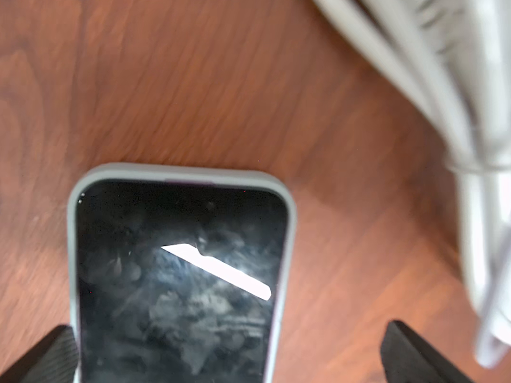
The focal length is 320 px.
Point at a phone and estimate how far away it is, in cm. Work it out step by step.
Location: (180, 239)
Opposite edges: (70, 296), (284, 296)
Size in the image = 284 − 70 = 214 px
Physical size ≈ 7.5 cm
Depth = focal length × physical size ÷ size in the image = 320 × 7.5 ÷ 214 = 11.2 cm
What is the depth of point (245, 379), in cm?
13.0
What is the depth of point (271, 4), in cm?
10.2
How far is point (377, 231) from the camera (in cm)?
13.0
